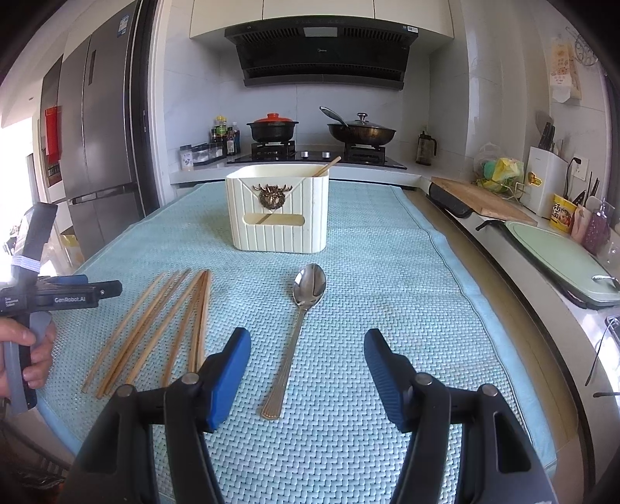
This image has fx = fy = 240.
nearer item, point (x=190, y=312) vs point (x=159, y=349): point (x=159, y=349)
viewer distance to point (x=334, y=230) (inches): 18.1
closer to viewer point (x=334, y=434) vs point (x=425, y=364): point (x=334, y=434)
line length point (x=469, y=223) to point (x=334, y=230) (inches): 12.2
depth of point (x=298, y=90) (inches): 42.6
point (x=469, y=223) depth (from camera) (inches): 17.1
